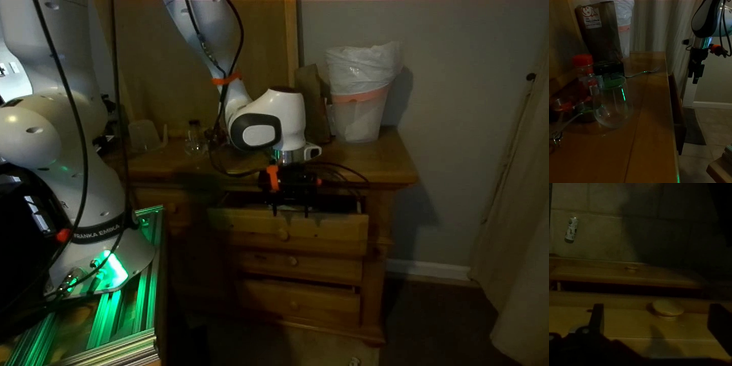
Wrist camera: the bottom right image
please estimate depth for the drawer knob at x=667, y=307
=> approx. 28.1 cm
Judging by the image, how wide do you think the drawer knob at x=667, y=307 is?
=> approx. 4.0 cm
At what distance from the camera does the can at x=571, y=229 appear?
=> approx. 83.1 cm
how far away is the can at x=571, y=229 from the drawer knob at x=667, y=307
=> approx. 65.9 cm
